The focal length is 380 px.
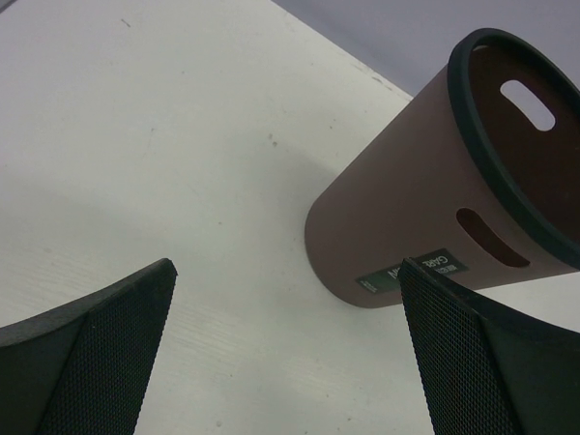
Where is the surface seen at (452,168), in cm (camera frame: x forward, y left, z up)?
(23.3, -10.2, 3.1)

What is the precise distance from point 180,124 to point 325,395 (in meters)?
0.324

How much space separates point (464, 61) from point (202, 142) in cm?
27.8

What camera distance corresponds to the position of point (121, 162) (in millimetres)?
374

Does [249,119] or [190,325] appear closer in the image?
[190,325]

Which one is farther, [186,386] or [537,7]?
[537,7]

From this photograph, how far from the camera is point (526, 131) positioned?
348 mm

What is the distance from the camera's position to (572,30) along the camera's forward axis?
0.510 meters

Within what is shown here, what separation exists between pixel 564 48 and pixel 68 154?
0.656 m

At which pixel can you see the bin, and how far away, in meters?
(432, 213), 0.259 meters

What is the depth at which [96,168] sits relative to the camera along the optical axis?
1.186 feet

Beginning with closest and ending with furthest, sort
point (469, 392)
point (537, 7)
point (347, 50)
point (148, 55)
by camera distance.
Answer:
point (469, 392)
point (148, 55)
point (537, 7)
point (347, 50)

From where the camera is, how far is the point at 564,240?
8.22 inches

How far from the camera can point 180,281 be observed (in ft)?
1.159

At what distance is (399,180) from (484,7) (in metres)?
0.407

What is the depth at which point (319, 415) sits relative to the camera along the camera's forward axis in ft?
1.180

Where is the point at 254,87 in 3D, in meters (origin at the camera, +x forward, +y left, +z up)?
(0.484, 0.045, 0.166)

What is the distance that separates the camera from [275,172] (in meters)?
0.447
